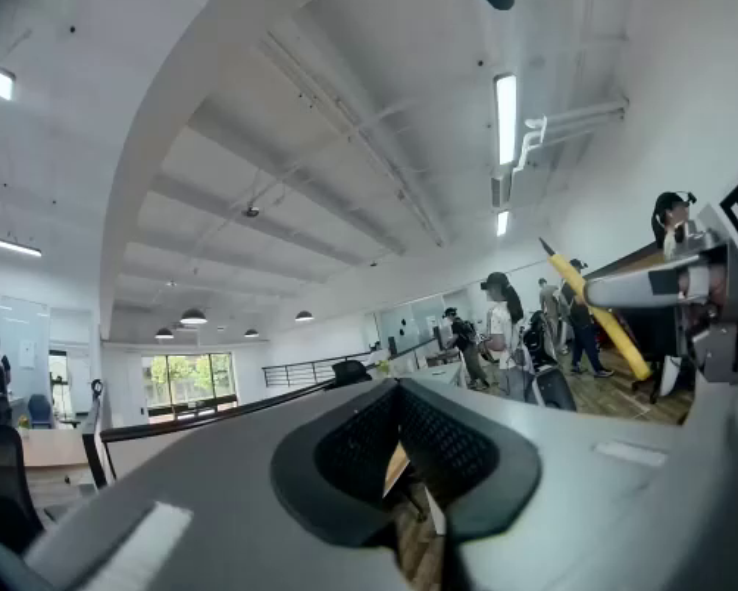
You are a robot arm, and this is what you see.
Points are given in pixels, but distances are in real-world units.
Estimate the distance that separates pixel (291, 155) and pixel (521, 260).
573 cm

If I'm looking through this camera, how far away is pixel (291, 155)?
258 cm

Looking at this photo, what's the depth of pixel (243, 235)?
432 cm

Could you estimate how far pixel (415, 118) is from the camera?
209 cm

